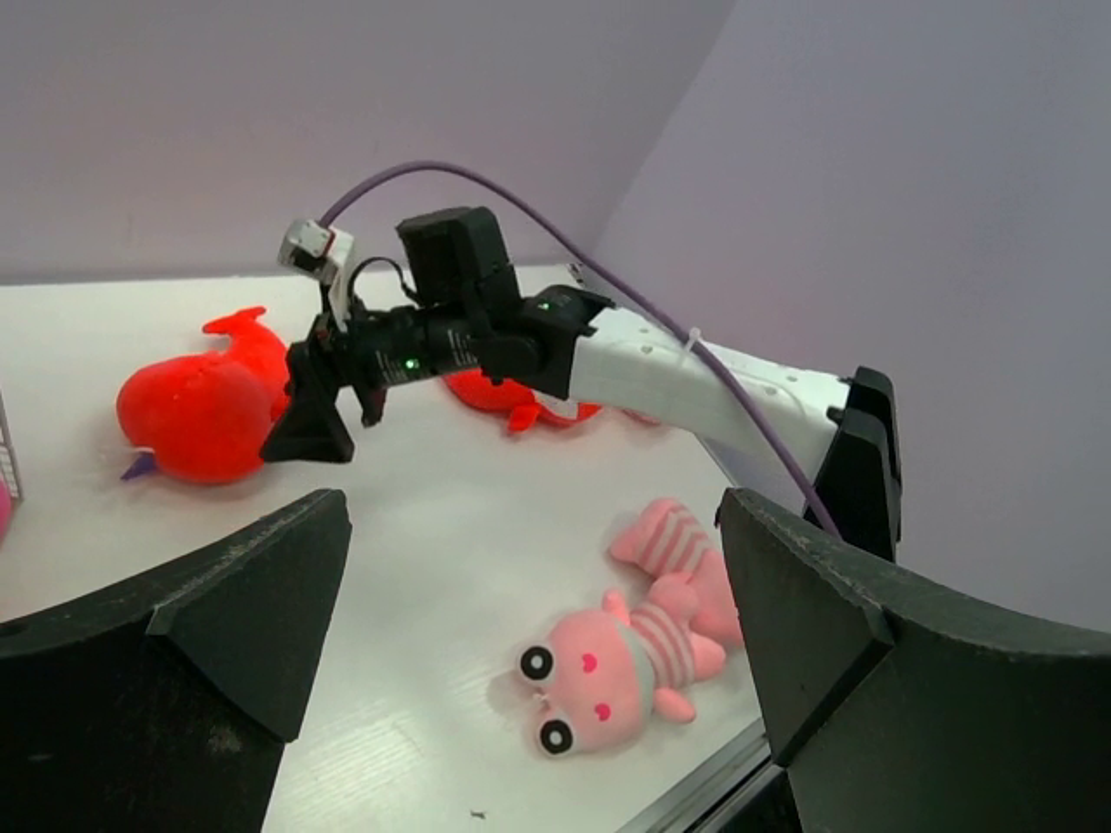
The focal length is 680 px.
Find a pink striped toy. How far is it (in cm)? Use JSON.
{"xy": [611, 667], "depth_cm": 58.1}
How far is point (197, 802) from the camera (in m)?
0.089
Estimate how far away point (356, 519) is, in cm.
65.4
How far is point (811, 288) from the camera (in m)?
0.860
